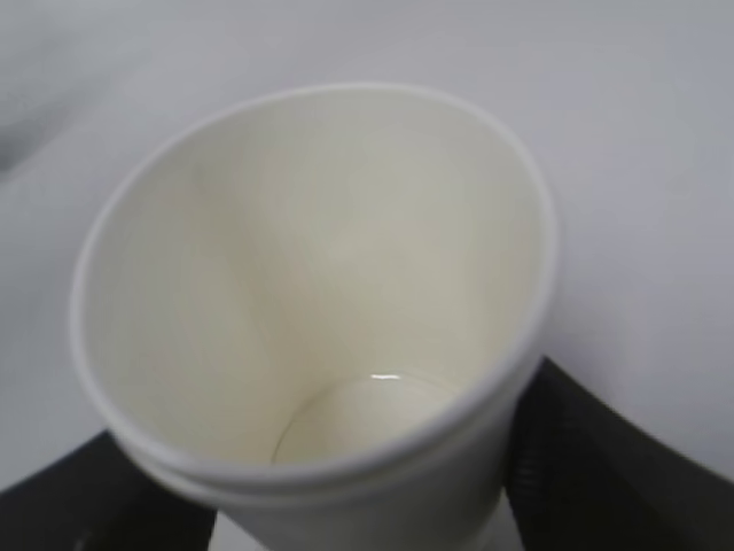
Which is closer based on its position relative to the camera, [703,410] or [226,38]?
[703,410]

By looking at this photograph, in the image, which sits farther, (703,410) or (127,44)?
(127,44)

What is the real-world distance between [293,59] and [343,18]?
5.8cm

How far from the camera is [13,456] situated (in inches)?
6.49

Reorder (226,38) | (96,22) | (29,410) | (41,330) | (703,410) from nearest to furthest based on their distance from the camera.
(703,410) → (29,410) → (41,330) → (226,38) → (96,22)

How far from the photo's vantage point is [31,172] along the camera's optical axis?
0.963 ft

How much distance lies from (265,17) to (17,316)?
11.00 inches

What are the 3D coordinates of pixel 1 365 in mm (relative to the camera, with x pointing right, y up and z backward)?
(-125, -38, -193)

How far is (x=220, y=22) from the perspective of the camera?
0.41m

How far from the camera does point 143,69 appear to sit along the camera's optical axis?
0.37 m

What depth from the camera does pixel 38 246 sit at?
24.3cm

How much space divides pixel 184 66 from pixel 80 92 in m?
0.07

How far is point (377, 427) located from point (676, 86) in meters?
0.20

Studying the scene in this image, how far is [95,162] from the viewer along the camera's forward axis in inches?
11.39

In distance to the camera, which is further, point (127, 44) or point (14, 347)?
point (127, 44)

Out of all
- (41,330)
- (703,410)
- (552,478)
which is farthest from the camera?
(41,330)

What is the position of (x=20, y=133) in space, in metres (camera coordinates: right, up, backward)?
(-0.203, 0.070, -0.330)

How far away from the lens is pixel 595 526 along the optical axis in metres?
0.08

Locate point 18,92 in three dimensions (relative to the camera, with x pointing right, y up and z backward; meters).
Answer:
(-0.235, 0.109, -0.380)

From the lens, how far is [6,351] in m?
0.20

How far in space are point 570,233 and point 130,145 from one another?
0.742 feet

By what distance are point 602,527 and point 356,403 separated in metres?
0.09

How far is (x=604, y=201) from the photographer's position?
0.651 ft
